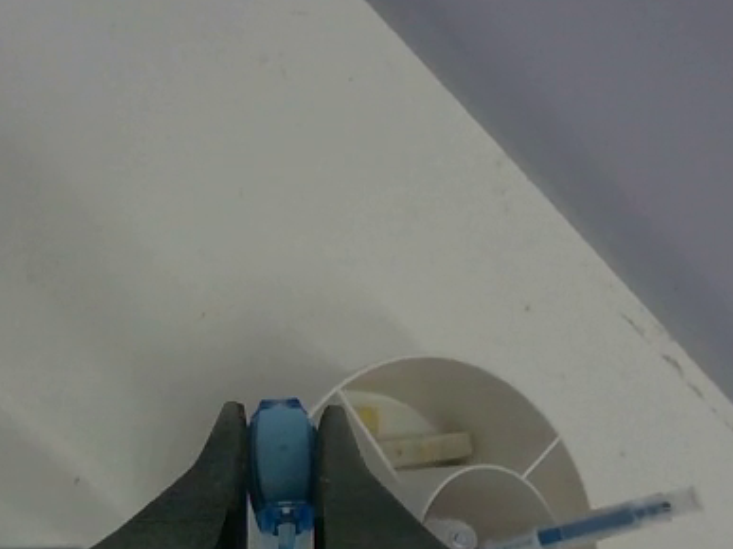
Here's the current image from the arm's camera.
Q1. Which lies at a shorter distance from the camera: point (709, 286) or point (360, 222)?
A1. point (360, 222)

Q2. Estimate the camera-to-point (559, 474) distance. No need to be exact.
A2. 30 cm

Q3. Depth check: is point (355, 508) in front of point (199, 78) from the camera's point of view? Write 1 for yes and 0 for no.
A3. 1

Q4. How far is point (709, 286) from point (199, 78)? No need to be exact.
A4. 35 cm

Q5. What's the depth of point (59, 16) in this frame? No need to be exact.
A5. 35 cm

